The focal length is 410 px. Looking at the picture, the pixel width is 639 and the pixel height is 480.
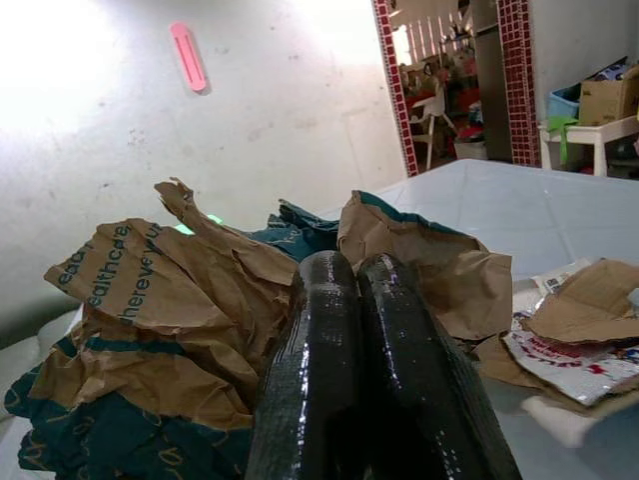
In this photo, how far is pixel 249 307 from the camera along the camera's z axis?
0.11 m

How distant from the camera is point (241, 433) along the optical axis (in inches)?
3.15

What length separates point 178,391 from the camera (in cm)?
8.5

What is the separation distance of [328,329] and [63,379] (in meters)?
0.07

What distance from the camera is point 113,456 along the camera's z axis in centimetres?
8.7

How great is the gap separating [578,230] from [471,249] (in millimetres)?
371

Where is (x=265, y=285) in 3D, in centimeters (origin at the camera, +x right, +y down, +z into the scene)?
(-1.6, 1.3, 11.5)

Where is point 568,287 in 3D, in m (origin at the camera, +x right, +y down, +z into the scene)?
(0.194, 0.039, 0.317)

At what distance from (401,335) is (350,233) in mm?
51

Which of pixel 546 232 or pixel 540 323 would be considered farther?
pixel 546 232

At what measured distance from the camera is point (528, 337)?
0.925 feet

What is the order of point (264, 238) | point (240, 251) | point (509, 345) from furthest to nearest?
point (509, 345)
point (264, 238)
point (240, 251)

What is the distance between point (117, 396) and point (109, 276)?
3.0cm

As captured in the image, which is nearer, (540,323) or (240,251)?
(240,251)

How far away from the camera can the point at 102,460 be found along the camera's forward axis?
8.7 centimetres

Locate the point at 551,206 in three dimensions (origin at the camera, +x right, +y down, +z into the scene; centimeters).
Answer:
(28.6, -3.9, 50.2)

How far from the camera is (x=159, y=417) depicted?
85 millimetres

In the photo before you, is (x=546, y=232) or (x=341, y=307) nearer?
(x=341, y=307)

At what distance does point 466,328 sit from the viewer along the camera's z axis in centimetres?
10.6

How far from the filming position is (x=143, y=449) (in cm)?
8.6

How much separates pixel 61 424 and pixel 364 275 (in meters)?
0.07

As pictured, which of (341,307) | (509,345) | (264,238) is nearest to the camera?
(341,307)
